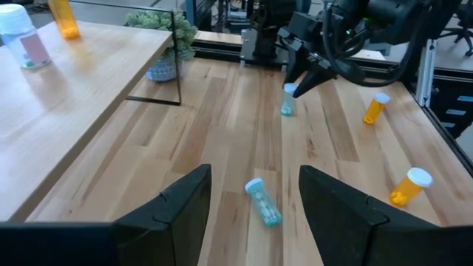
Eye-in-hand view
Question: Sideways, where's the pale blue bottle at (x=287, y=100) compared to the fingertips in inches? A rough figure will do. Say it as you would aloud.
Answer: right three inches

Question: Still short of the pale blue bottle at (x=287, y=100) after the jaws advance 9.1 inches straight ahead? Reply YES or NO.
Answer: YES

